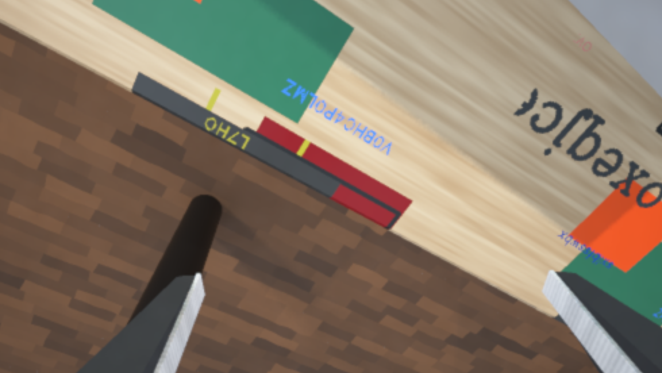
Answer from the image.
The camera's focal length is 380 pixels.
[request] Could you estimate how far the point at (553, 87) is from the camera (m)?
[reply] 0.173 metres
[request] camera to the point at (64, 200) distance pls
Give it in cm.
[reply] 98.6 centimetres
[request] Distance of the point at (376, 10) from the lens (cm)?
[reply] 15.3 centimetres
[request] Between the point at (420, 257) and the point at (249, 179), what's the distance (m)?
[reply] 0.568 metres
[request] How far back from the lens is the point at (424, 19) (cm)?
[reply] 15.6 centimetres
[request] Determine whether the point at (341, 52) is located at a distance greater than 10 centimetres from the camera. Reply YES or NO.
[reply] YES
